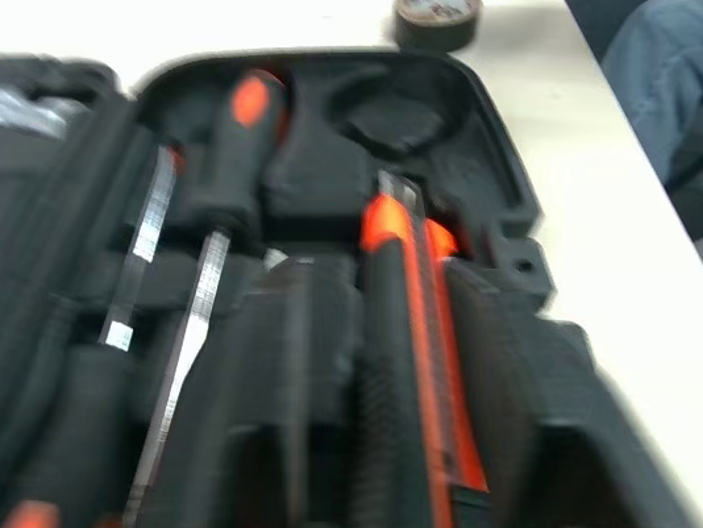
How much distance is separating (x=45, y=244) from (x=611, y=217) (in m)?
0.18

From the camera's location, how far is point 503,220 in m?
0.14

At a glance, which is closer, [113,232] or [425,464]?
[425,464]

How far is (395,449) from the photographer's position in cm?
6.7

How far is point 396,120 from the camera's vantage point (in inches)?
7.57

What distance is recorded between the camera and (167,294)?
0.14 meters

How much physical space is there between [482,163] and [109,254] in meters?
0.12

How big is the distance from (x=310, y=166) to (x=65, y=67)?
0.417ft

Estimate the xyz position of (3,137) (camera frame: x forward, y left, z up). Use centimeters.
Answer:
(18.4, 12.8, 4.7)

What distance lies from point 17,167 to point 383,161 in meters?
0.13

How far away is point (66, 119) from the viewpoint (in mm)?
192

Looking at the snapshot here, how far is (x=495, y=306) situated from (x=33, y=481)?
0.341 ft

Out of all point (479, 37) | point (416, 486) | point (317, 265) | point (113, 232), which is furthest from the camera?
point (479, 37)

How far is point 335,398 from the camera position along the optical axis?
0.07 meters

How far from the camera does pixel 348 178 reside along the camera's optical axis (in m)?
0.16

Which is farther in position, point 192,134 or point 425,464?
point 192,134

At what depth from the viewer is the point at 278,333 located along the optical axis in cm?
6.9

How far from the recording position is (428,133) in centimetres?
18.6

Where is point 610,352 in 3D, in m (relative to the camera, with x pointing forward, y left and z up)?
(0.137, -0.067, -0.023)

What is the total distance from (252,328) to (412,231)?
0.170 feet

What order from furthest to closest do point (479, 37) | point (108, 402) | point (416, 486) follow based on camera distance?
point (479, 37)
point (108, 402)
point (416, 486)

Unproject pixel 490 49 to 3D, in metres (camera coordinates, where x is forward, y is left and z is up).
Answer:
(0.251, -0.067, 0.104)
